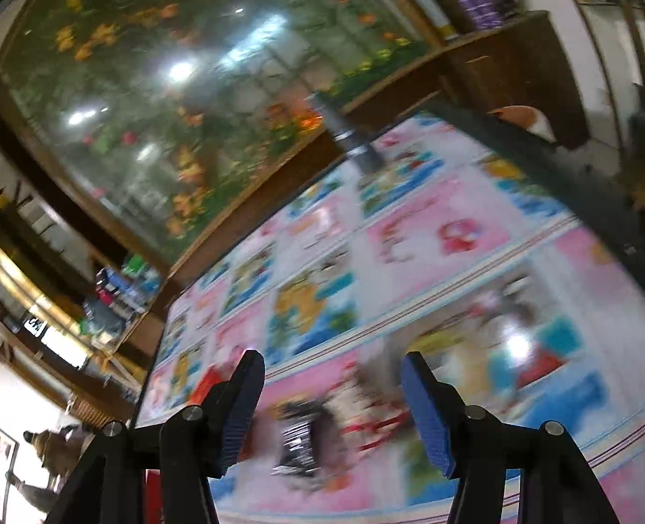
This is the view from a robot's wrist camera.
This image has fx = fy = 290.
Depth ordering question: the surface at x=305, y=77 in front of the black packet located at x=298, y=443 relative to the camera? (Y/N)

N

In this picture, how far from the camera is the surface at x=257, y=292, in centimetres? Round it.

about 42 cm

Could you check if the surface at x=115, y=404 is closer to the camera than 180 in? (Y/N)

Y

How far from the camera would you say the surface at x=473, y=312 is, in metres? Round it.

about 0.17 m

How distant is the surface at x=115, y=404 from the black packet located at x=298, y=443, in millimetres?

about 4125 mm

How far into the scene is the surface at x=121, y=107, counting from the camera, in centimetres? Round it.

about 101 cm

